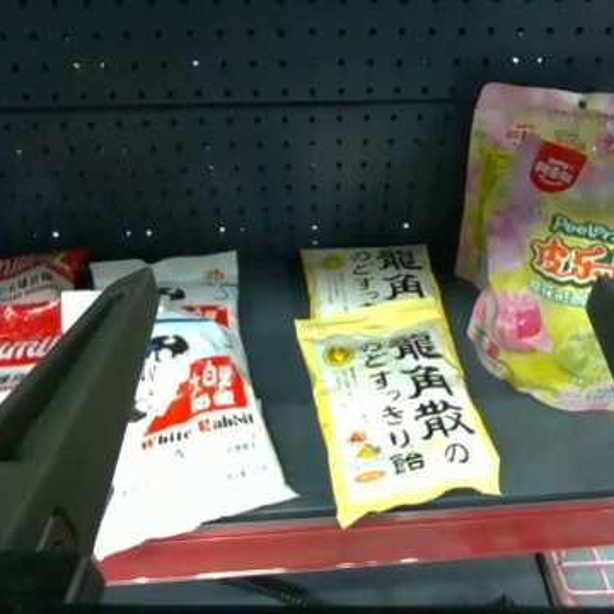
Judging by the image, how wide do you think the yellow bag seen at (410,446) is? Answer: 0.103 m
